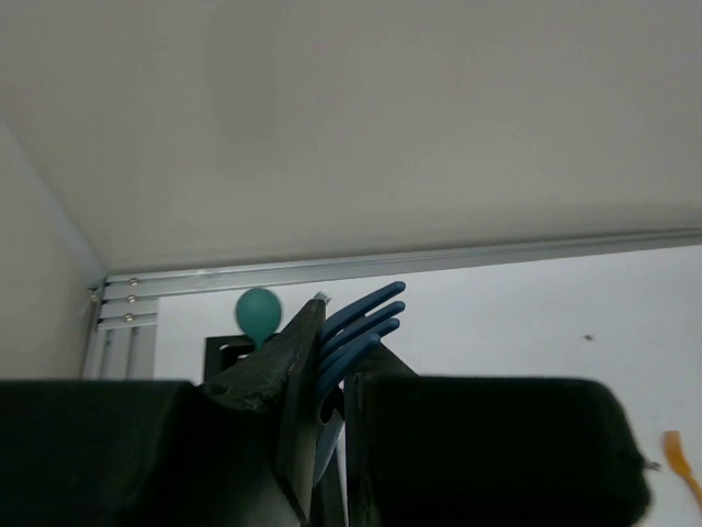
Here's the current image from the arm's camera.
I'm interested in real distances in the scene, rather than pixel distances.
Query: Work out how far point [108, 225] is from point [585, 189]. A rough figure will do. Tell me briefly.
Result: Best guess: 681 millimeters.
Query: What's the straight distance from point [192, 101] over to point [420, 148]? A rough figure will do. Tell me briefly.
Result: Just about 270 millimeters.
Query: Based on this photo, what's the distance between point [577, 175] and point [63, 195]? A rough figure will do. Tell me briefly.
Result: Roughly 684 millimeters in a straight line.
